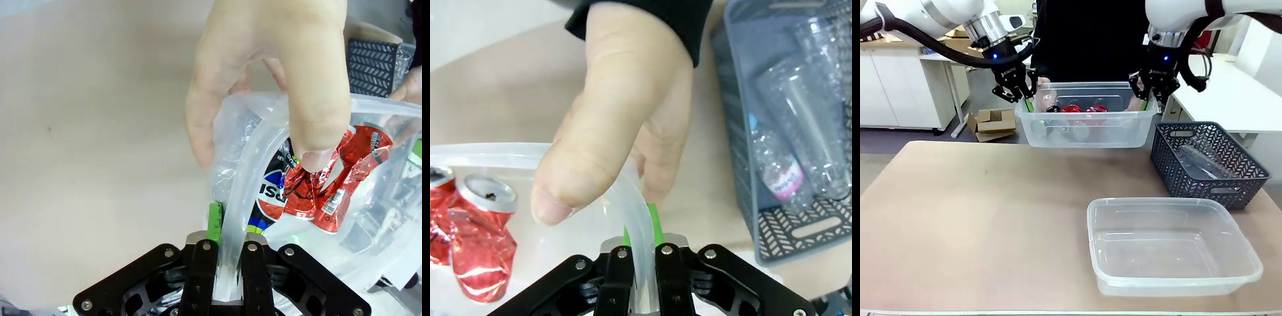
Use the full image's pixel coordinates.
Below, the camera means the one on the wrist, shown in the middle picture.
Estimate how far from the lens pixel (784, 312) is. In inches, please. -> Close to 2.7 in.
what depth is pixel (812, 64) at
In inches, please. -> Somewhere near 12.7 in.
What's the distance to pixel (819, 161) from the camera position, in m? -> I'd say 0.357 m.
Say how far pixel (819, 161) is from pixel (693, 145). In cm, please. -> Straight line: 20.5 cm.
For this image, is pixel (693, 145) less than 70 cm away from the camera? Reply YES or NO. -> YES.
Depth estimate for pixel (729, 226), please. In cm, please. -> It's about 40.7 cm away.
